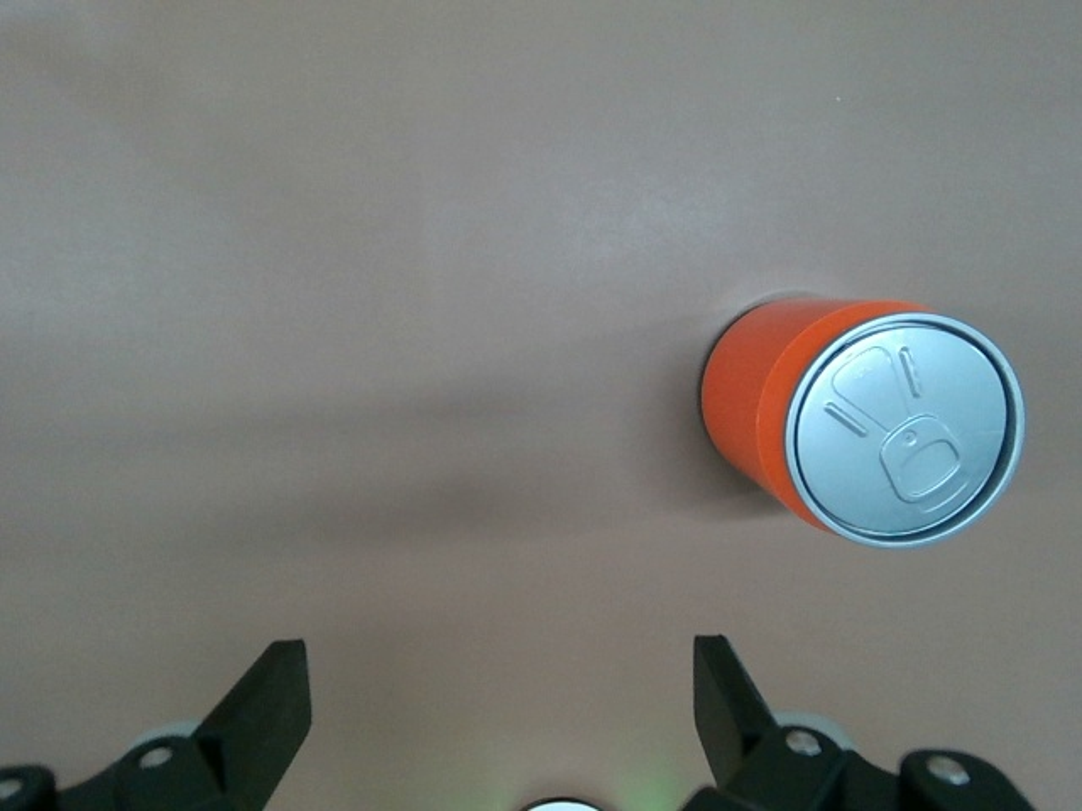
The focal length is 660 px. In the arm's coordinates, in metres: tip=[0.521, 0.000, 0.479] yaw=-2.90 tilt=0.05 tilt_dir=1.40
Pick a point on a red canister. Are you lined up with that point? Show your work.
Red canister: pixel (871, 423)
Going straight down, the gripper lands at: (538, 392)
Error right in the image ~ 0.231 m
Error up in the image ~ 0.001 m
Image right, in the arm's axes = (cos(yaw), sin(yaw)) = (cos(-2.90), sin(-2.90)) = (-0.971, -0.239)
Image up, in the arm's axes = (-sin(yaw), cos(yaw)) = (0.239, -0.971)
Move = error right * image right + error up * image up = 0.231 * (-0.971, -0.239) + 0.001 * (0.239, -0.971) = (-0.224, -0.056) m
New position = tip + move = (0.521, 0.000) + (-0.224, -0.056) = (0.297, -0.056) m
Length of the move = sqrt((-0.224)**2 + (-0.056)**2) = 0.231 m
Lined up (within 0.02 m)? 0.231 >= 0.02, so no
